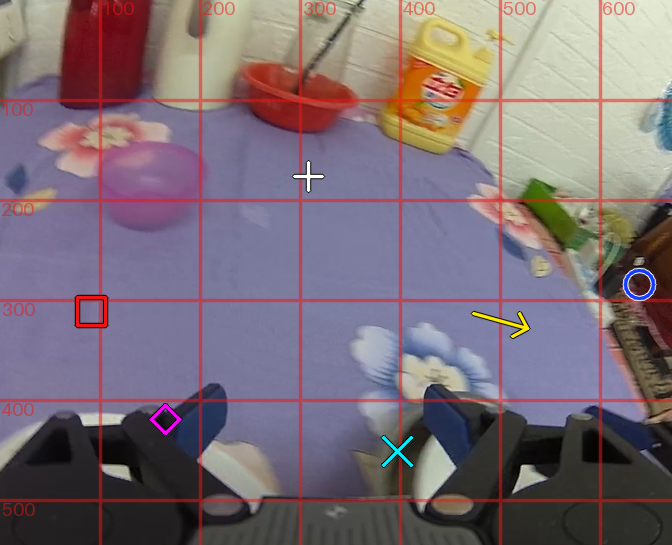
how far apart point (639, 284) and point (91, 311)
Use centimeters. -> 117.5 centimeters
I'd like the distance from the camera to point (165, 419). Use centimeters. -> 9.6 centimeters
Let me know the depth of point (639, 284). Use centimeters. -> 84.6 centimeters
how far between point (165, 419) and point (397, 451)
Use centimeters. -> 14.8 centimeters
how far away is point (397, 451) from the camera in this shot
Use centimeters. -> 20.3 centimeters
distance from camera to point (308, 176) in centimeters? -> 46.7 centimeters
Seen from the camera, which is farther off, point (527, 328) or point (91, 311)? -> Point (527, 328)
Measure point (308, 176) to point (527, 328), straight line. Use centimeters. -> 31.0 centimeters
